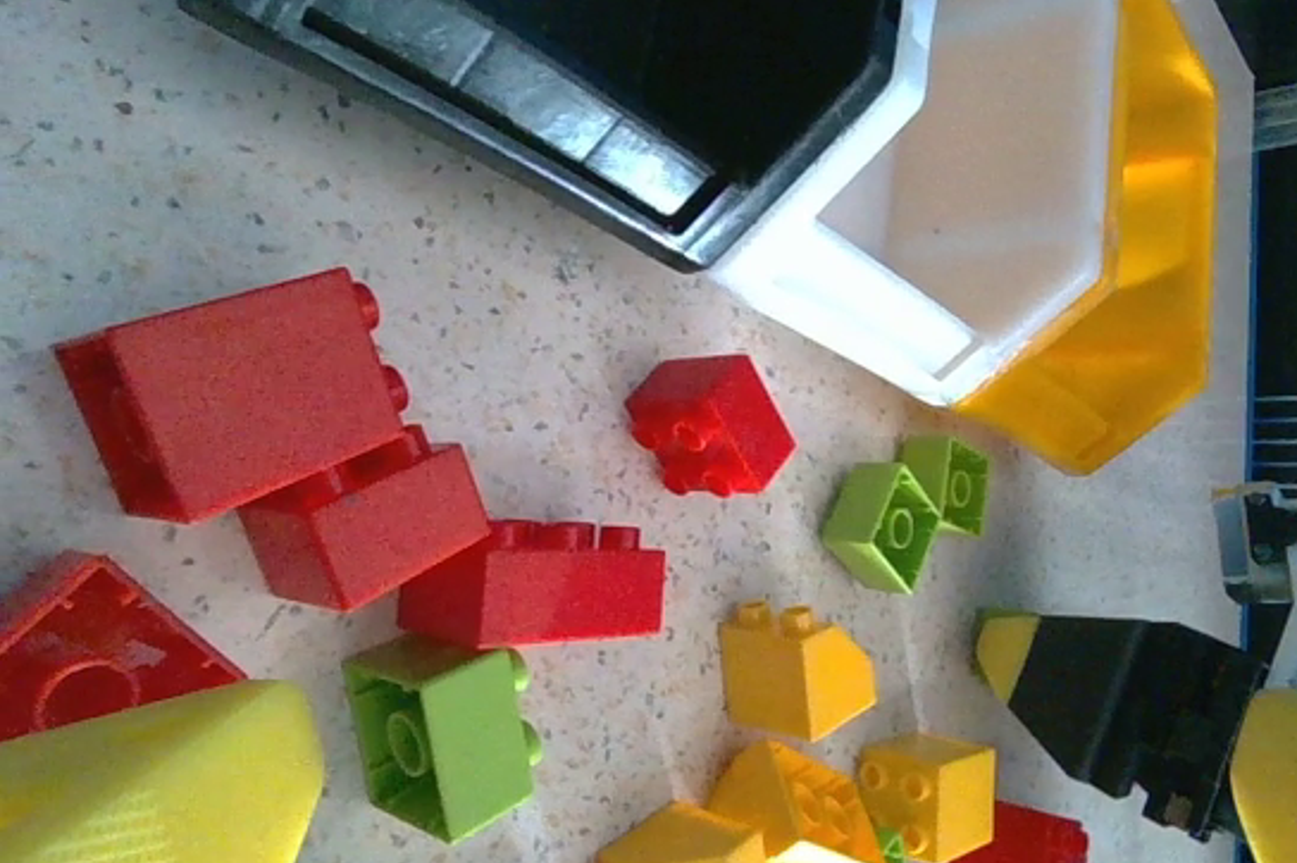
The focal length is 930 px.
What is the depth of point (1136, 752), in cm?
31.8
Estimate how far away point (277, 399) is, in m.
0.150
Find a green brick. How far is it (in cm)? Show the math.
Pixel: (444, 740)
Endpoints: (429, 639), (468, 835)
Size in pixels = sqrt((468 - 429)^2 + (835 - 639)^2) = 200 px
Physical size ≈ 3.8 cm
Depth = focal length * physical size / size in pixels = 930 * 3.8 / 200 = 17.7 cm
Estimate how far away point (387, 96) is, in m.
0.168
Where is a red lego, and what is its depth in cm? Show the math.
Pixel: (704, 416)
Endpoints: (672, 360), (742, 493)
Size in pixels = sqrt((742 - 672)^2 + (493 - 360)^2) = 150 px
Physical size ≈ 4.0 cm
Depth = focal length * physical size / size in pixels = 930 * 4.0 / 150 = 24.8 cm
